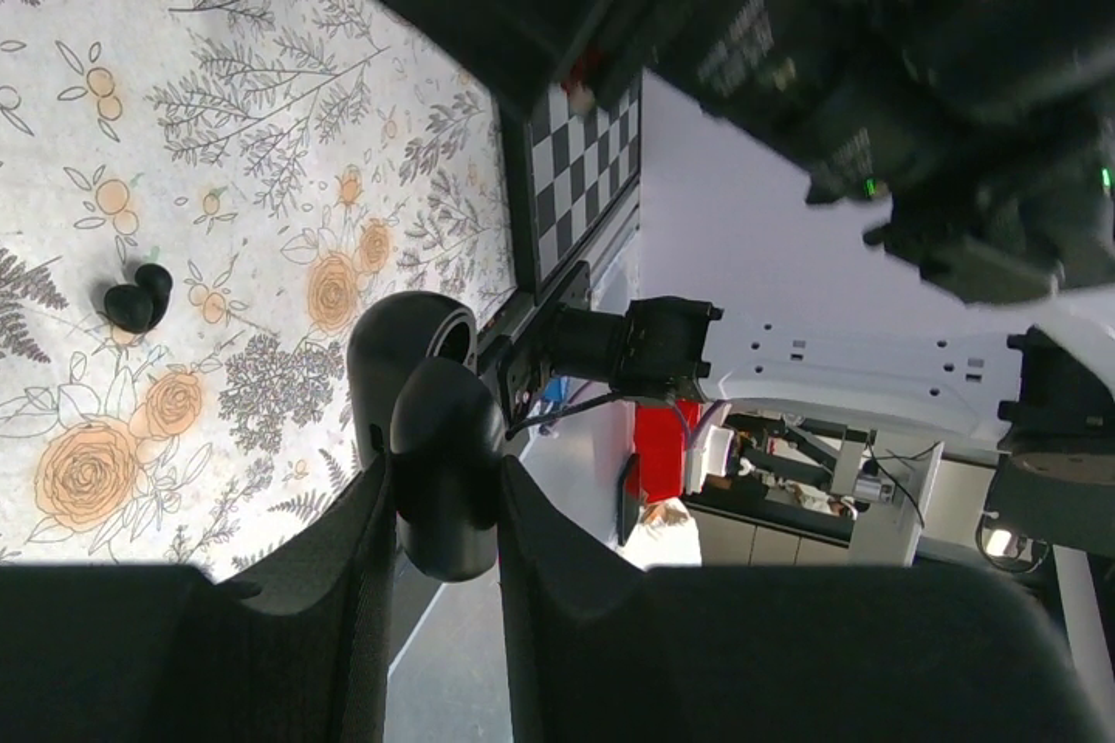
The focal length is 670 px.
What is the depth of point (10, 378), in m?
0.21
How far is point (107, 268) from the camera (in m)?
0.23
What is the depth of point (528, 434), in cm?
62.3
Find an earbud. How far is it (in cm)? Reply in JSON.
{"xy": [137, 301], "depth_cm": 23.0}
